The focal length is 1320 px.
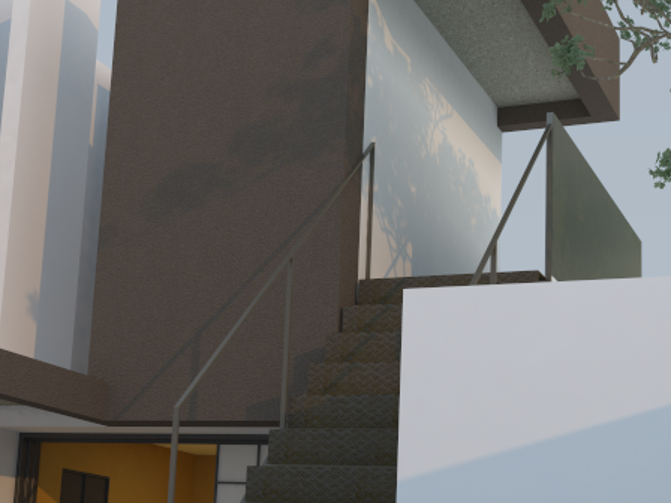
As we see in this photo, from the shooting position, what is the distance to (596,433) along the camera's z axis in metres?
5.15

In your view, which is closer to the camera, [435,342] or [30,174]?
[435,342]

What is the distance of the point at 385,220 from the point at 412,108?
106 cm

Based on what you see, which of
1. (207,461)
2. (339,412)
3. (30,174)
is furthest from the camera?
(207,461)

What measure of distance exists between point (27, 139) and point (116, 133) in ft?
3.82

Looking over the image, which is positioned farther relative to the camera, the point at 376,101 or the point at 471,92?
the point at 471,92

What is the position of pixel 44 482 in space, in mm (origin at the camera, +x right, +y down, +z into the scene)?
(-2181, 1739, 9709)

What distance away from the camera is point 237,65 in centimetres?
873

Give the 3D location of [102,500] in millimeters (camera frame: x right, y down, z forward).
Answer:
(-1876, 2019, 10503)

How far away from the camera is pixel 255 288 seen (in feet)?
27.1

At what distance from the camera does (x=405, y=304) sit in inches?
219

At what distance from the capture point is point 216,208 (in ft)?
27.9

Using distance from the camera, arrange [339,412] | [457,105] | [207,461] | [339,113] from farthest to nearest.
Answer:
1. [207,461]
2. [457,105]
3. [339,113]
4. [339,412]

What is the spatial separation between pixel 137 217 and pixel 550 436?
4217 millimetres

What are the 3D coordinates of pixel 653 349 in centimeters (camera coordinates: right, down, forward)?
(119, 37, 516)

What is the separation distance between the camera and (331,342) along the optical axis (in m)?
7.73

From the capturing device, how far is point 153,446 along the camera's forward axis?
1129 centimetres

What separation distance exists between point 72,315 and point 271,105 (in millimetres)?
2749

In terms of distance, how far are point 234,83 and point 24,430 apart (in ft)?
9.57

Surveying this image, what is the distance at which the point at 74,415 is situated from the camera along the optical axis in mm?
8255

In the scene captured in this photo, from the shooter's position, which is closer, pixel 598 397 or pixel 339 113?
pixel 598 397

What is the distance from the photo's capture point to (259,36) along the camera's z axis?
8710 mm

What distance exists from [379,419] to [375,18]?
311 centimetres
